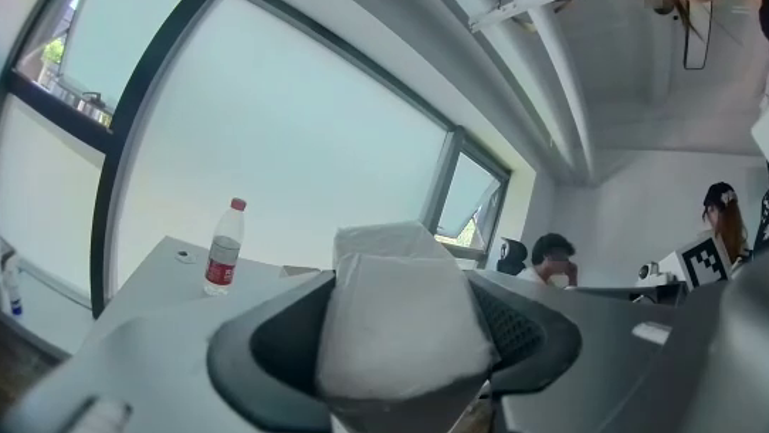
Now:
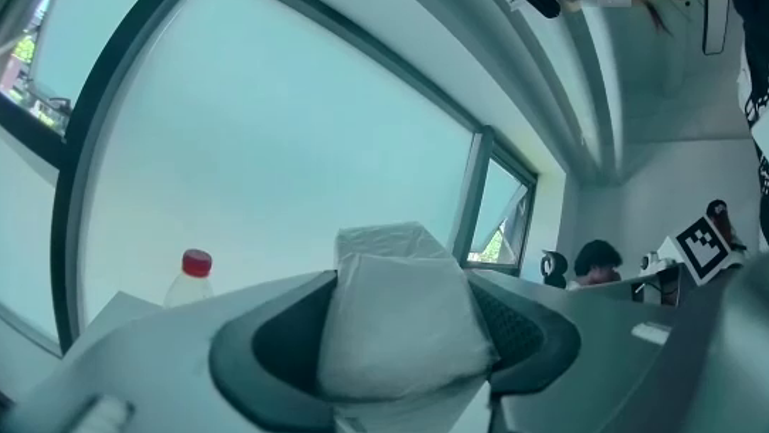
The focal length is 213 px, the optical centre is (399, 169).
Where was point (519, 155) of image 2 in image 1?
[492, 153]
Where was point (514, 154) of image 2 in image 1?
[486, 151]
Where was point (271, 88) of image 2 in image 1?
[274, 93]
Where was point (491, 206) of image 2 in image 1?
[464, 197]
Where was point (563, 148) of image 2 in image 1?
[536, 148]
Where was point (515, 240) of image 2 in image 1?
[485, 229]
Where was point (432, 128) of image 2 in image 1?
[407, 126]
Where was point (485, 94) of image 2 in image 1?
[453, 100]
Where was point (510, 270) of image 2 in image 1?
[478, 255]
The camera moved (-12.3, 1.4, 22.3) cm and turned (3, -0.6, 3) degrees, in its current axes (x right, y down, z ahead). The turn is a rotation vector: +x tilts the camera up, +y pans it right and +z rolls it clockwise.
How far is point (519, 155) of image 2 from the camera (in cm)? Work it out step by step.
Same point in image 1: (492, 153)
Lens distortion: too large to triangulate
Depth ≈ 151.8 cm
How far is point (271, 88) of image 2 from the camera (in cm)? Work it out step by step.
Same point in image 1: (274, 93)
Lens distortion: too large to triangulate
Depth ≈ 67.5 cm
